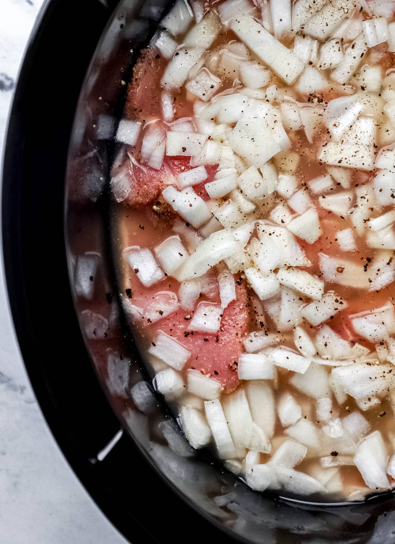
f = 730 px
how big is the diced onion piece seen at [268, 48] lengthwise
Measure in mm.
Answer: 34 millimetres or so.
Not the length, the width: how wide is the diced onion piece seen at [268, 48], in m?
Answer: I'd put it at 0.010 metres.
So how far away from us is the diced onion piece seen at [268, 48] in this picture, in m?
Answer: Roughly 0.293 metres from the viewpoint.
